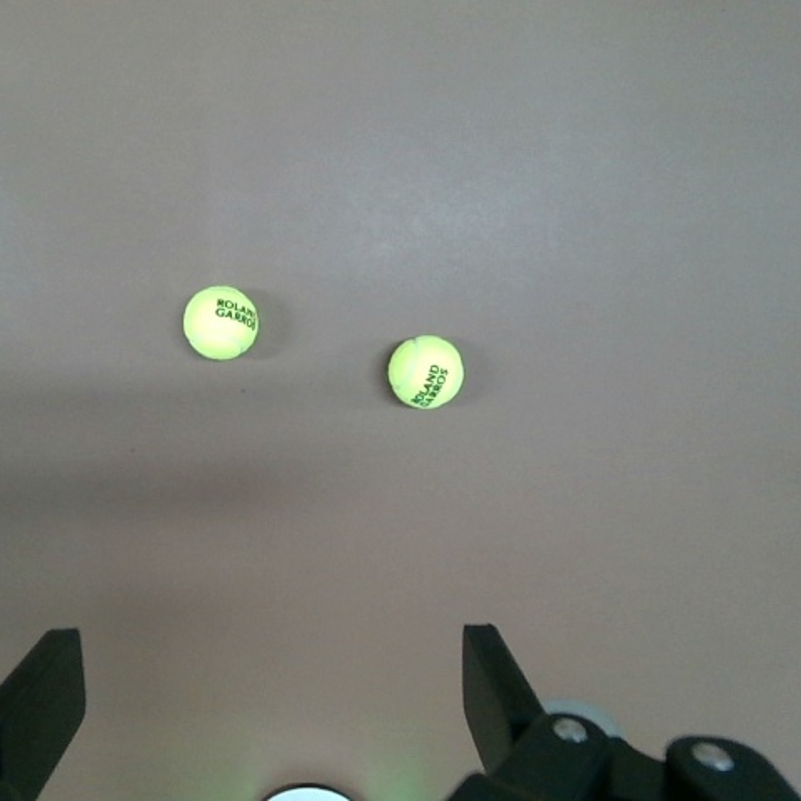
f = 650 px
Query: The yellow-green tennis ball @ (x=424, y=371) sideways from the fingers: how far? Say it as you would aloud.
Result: Right: eleven centimetres.
